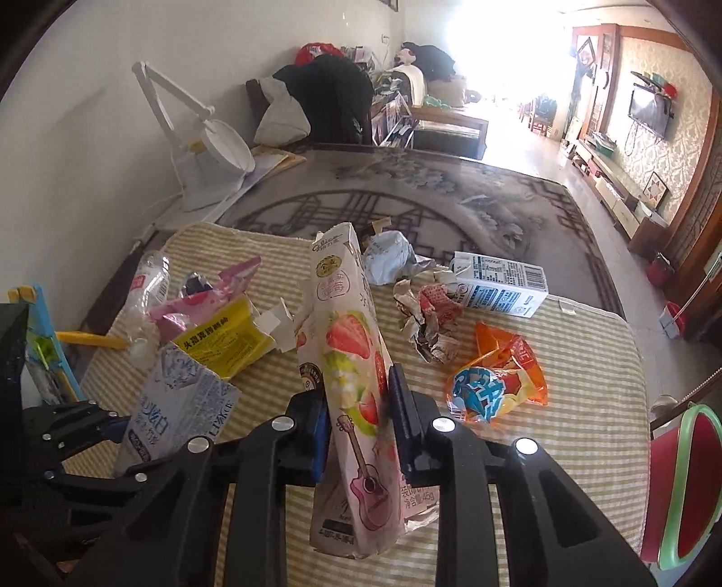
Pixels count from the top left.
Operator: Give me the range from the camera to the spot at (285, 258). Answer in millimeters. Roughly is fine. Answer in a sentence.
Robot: From the look of it, the spot at (285, 258) is 360 millimeters from the camera.
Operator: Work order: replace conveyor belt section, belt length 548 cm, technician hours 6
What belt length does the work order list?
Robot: 548 cm
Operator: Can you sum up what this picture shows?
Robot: A black gripper holds a piece of fruit-printed packaging over a table scattered with empty wrappers and cartons, with a living area in the background.
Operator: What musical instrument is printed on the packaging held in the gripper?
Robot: A pink guitar
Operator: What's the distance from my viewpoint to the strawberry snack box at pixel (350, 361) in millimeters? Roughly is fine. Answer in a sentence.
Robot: The photo places the strawberry snack box at pixel (350, 361) at a depth of 100 millimeters.
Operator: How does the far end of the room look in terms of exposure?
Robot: It is overexposed, with bright light washing out the detail there.
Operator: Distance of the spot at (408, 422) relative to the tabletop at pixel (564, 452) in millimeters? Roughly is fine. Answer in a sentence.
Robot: The actual distance between the tabletop at pixel (564, 452) and the spot at (408, 422) is close to 237 millimeters.
